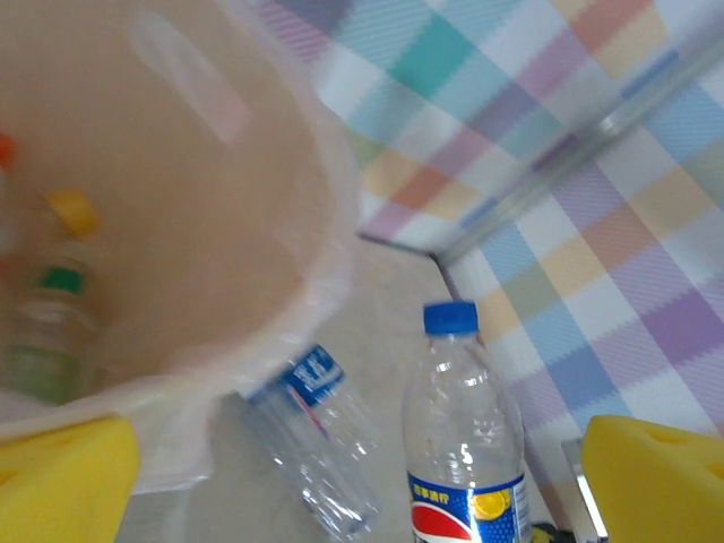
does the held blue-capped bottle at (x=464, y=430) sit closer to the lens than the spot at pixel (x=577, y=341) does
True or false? true
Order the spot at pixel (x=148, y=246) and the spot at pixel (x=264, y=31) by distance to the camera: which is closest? the spot at pixel (x=264, y=31)
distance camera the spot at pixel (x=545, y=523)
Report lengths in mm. approximately 297 millimetres
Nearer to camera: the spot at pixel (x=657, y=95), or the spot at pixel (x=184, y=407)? the spot at pixel (x=184, y=407)
